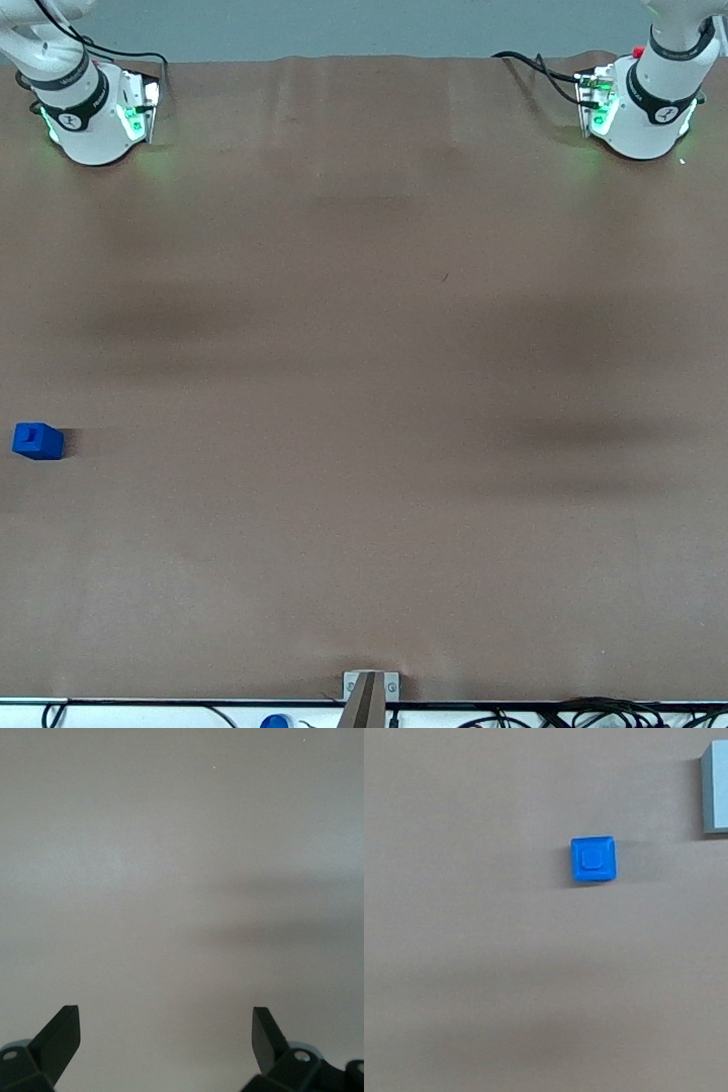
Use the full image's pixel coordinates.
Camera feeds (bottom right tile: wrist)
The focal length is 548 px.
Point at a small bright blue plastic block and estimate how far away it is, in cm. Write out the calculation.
Position in the image: (595, 861)
Opposite edges: (594, 837), (594, 883)
Span in pixels = 883 - 837 = 46 px
Physical span: about 4.8 cm
Distance = focal length * physical span / span in pixels = 548 * 4.8 / 46 = 57.2 cm
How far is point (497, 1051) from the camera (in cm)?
67.2
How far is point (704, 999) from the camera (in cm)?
66.4
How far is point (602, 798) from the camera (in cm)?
64.6
